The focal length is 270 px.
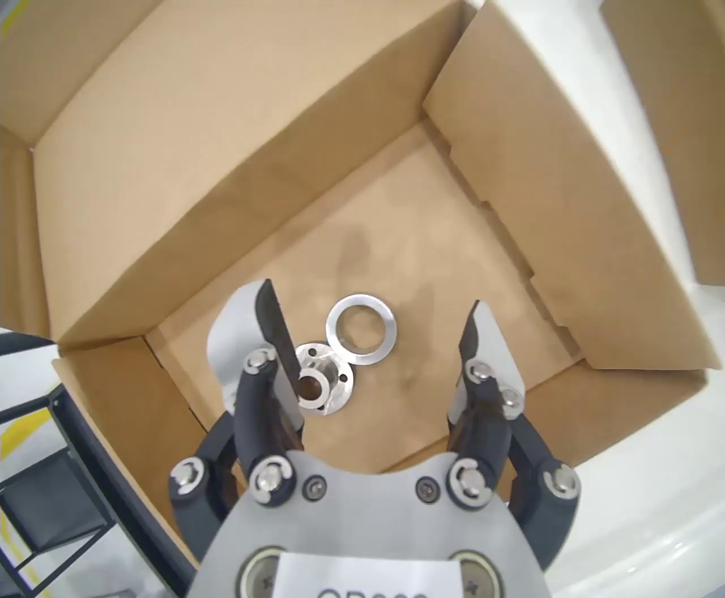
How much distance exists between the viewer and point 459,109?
0.16 metres

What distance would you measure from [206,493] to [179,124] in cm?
19.5

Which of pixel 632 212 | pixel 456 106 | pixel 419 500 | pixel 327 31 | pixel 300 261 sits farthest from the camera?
pixel 300 261

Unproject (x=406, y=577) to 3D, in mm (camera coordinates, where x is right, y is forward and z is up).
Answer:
(8, 45, -49)

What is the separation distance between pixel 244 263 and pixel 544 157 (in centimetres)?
20.2

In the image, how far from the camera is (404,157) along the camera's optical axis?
0.603ft

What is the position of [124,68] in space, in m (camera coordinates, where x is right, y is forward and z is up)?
(-0.173, 0.180, 0.172)

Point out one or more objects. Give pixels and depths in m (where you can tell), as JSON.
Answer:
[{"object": "flat metal ring", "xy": [335, 334]}, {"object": "flanged hub", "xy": [320, 380], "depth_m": 0.195}]

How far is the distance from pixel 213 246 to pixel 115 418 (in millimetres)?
134

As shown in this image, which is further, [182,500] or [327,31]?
[327,31]

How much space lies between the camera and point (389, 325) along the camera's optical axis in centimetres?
19.3

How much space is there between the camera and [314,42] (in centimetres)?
13.3

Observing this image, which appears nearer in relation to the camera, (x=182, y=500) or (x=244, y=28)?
(x=182, y=500)

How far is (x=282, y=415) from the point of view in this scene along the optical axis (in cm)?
8.2

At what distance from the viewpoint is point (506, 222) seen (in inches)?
6.88

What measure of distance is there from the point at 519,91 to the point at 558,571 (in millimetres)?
351

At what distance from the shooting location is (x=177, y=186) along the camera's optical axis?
14.6cm

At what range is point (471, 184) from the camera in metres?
0.18
